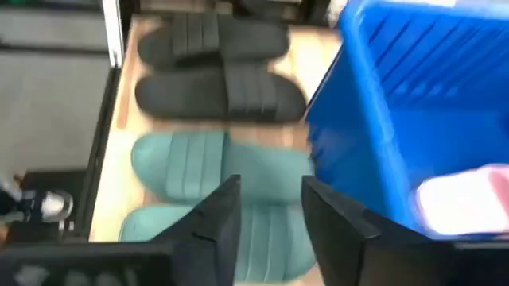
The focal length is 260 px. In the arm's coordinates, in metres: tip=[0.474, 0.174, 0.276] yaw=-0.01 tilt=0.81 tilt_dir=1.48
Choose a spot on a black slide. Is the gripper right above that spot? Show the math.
Black slide: pixel (199, 38)
Spot straight below the gripper: (247, 237)
Error right in the image ~ -0.084 m
Error up in the image ~ 0.310 m
Image right, in the arm's axes = (cos(yaw), sin(yaw)) = (cos(-0.01), sin(-0.01)) = (1.000, -0.010)
Image up, in the arm's axes = (-sin(yaw), cos(yaw)) = (0.010, 1.000)
Move = error right * image right + error up * image up = -0.084 * (1.000, -0.010) + 0.310 * (0.010, 1.000) = (-0.081, 0.311) m
Target = tip + move = (0.474, 0.174) + (-0.081, 0.311) = (0.393, 0.485) m
Distance to move = sqrt((-0.081)**2 + 0.311**2) = 0.321 m
Lined up (within 0.02 m)? 0.321 >= 0.02, so no
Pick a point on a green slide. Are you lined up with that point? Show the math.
Green slide: pixel (184, 161)
Spot straight below the gripper: (247, 237)
Error right in the image ~ -0.085 m
Error up in the image ~ 0.095 m
Image right, in the arm's axes = (cos(yaw), sin(yaw)) = (cos(-0.01), sin(-0.01)) = (1.000, -0.010)
Image up, in the arm's axes = (-sin(yaw), cos(yaw)) = (0.010, 1.000)
Move = error right * image right + error up * image up = -0.085 * (1.000, -0.010) + 0.095 * (0.010, 1.000) = (-0.084, 0.096) m
Target = tip + move = (0.474, 0.174) + (-0.084, 0.096) = (0.390, 0.270) m
Distance to move = sqrt((-0.084)**2 + 0.096**2) = 0.128 m
Lined up (within 0.02 m)? 0.128 >= 0.02, so no
